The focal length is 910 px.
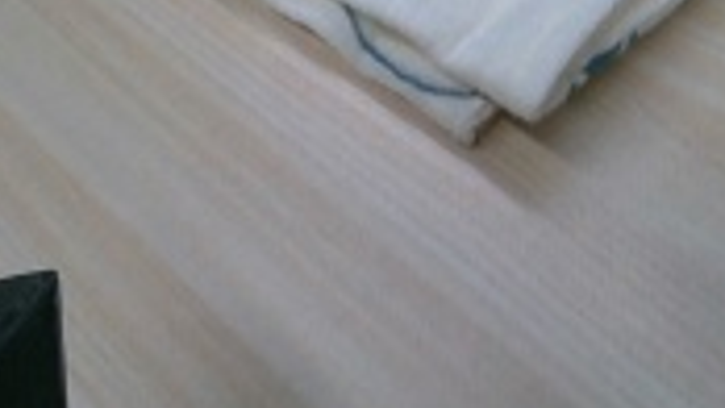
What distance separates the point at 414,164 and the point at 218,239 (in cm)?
3.6

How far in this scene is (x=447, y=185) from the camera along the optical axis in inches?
6.09

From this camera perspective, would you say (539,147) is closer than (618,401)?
No

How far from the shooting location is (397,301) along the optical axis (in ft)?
0.475

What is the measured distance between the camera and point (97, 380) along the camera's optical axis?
0.477ft

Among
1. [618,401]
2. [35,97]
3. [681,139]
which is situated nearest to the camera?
[618,401]

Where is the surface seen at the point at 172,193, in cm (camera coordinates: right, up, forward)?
(-3.4, 0.2, 16.2)

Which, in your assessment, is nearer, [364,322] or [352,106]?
[364,322]

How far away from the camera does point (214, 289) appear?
151 mm

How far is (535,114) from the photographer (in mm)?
144

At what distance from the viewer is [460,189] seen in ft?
0.505

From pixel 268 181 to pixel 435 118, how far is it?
0.102 ft

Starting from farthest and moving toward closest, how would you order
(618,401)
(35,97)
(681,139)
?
1. (35,97)
2. (681,139)
3. (618,401)

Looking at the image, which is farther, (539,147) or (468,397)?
(539,147)

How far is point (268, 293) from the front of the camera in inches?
5.87

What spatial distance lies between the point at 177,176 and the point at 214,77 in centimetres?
2.3

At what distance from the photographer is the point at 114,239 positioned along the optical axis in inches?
6.27

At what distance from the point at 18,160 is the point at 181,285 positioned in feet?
0.151

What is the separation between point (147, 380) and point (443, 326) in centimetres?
4.8

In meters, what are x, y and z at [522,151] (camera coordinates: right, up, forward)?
(0.027, 0.009, 0.156)

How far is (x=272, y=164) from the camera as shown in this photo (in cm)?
16.3

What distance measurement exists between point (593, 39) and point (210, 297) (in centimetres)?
7.5

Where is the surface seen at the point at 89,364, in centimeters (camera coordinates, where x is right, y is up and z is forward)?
(-4.5, -2.7, 14.8)
